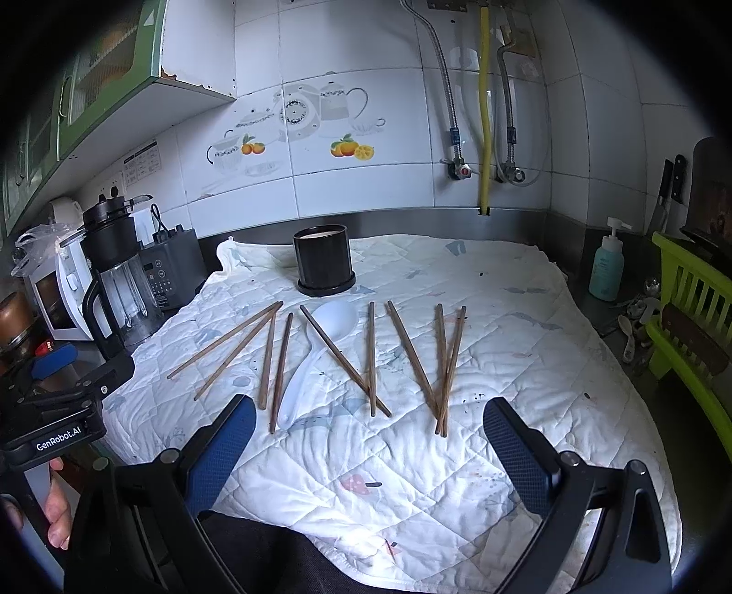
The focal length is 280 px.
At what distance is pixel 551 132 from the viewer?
49.3 centimetres

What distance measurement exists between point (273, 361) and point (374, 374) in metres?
0.139

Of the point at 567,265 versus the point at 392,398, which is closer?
the point at 392,398

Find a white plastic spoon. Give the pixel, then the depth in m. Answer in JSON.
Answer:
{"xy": [316, 352], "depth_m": 0.358}

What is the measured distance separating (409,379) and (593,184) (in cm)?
58.0

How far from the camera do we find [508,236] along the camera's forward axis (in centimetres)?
62.9

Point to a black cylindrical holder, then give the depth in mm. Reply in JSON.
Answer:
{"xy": [324, 261], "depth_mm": 484}

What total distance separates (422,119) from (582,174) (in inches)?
15.37

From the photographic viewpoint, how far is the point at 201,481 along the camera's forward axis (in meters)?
0.060

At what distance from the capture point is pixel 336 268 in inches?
19.74

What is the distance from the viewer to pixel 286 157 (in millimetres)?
583

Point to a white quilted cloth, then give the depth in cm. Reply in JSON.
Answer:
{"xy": [526, 338], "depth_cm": 33.6}

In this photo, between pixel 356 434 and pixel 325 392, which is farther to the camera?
pixel 325 392

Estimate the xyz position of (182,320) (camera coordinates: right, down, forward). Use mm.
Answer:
(-380, 10, 484)

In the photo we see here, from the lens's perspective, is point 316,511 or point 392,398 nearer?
point 316,511

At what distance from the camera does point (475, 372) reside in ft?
0.965

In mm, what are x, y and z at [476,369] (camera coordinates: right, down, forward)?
(123, 62, 298)

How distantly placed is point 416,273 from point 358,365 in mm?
295

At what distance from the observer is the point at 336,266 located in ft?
1.639

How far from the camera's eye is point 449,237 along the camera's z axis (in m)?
0.642

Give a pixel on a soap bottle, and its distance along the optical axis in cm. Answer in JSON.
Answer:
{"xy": [606, 263], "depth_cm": 38.7}
